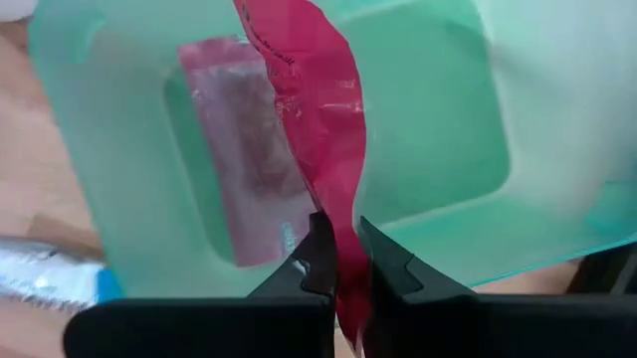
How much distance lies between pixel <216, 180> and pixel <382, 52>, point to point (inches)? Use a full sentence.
Between pixel <216, 180> and pixel <382, 52>, the distance is 4.2 in.
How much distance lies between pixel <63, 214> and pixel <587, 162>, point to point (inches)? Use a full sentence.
Between pixel <63, 214> and pixel <587, 162>, the distance is 11.0 in.
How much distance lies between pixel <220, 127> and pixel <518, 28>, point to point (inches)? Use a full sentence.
Between pixel <220, 127> and pixel <518, 28>, the distance is 6.2 in.
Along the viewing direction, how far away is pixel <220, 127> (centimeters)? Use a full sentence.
Looking through the camera, pixel <220, 127> is about 15.5 cm away.
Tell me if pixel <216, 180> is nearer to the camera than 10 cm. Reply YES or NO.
NO.
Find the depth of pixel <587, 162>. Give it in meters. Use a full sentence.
The range from the camera to pixel <587, 162> is 0.171 m.
